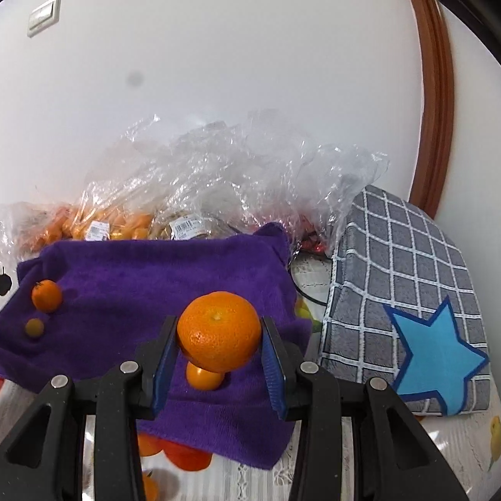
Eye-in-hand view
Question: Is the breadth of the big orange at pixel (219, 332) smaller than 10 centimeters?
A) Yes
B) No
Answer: A) Yes

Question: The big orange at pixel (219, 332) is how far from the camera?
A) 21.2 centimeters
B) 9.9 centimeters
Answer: B) 9.9 centimeters

